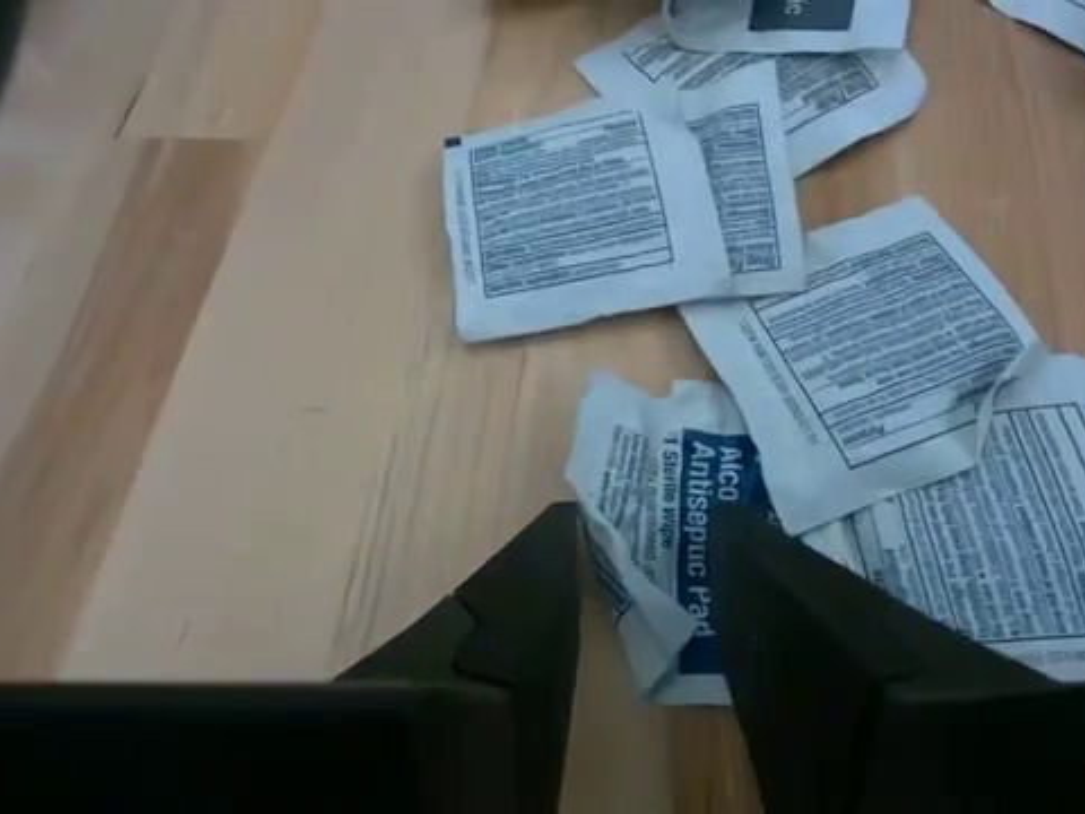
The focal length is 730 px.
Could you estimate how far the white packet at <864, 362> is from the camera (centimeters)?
about 11.9 cm
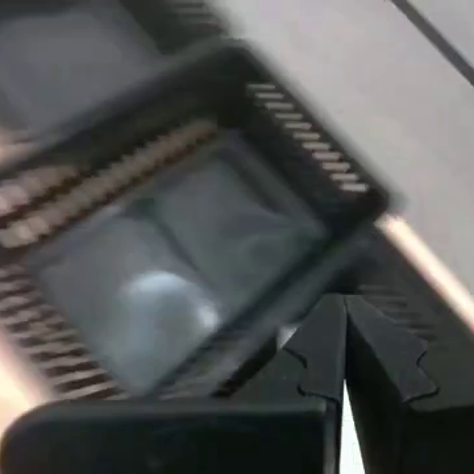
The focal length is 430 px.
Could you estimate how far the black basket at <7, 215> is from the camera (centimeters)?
about 17.0 cm
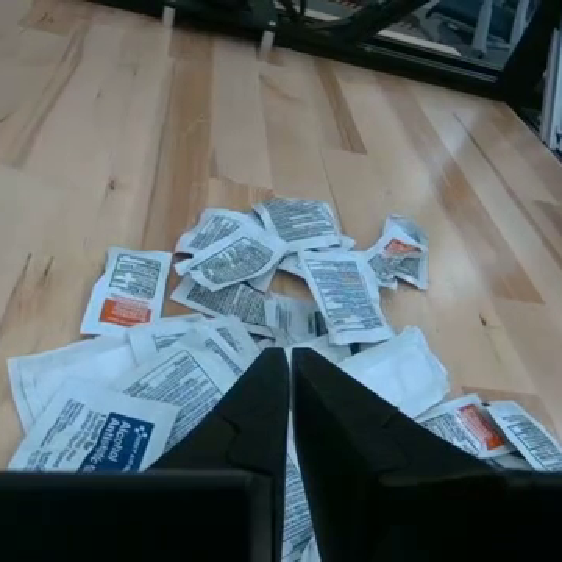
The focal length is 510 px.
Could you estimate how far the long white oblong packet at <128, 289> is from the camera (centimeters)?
about 24.2 cm
